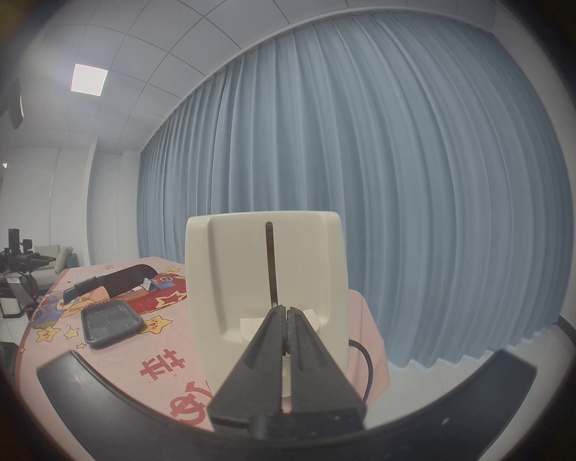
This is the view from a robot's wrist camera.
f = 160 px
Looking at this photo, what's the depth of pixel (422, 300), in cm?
61.7
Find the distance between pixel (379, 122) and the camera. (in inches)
26.2
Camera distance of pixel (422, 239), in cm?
60.6
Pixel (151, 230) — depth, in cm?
209.6
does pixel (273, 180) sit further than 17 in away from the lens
Yes.
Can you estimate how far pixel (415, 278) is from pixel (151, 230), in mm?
3297
